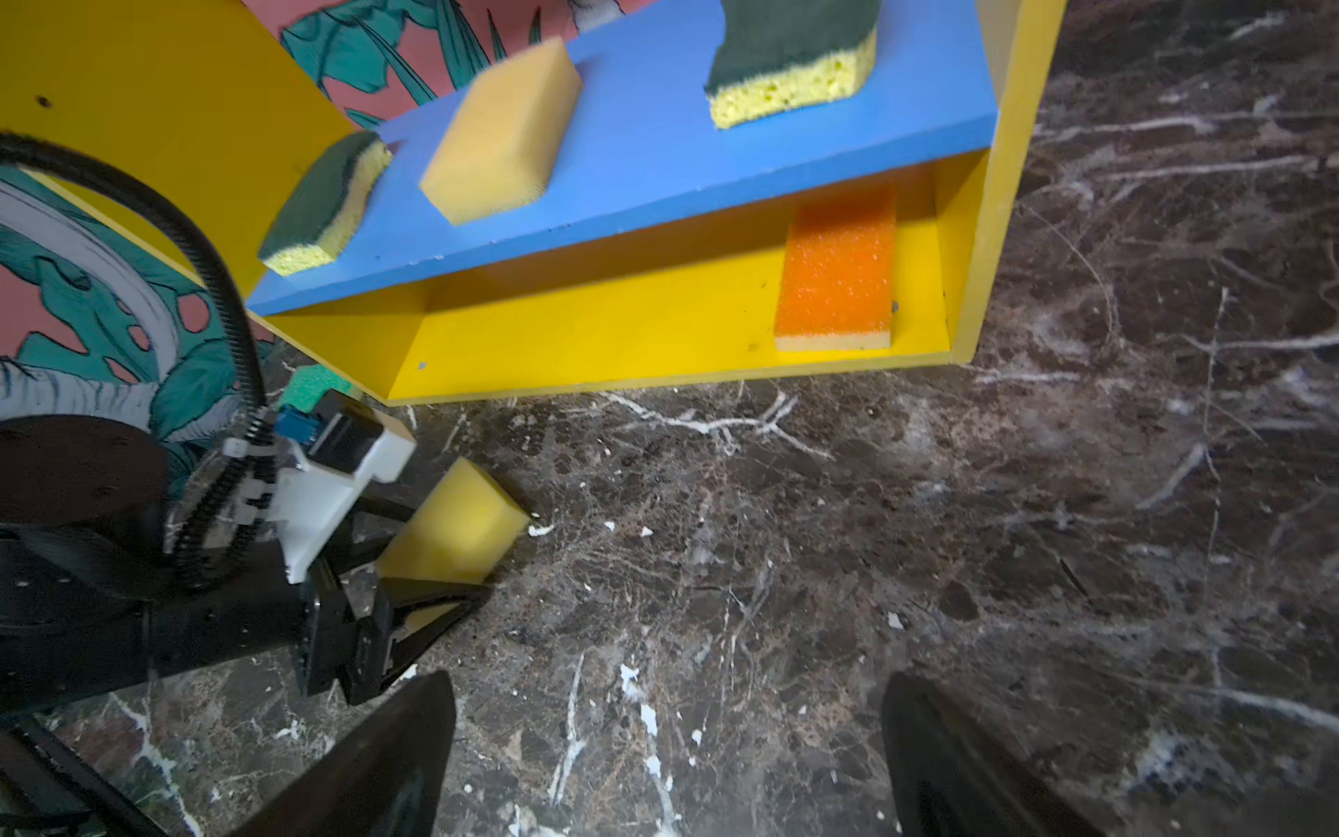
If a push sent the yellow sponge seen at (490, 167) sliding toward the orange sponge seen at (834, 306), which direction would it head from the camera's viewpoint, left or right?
Right
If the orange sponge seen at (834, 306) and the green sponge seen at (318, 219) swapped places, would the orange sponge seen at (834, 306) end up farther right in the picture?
No
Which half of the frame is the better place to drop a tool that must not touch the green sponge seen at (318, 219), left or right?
Right
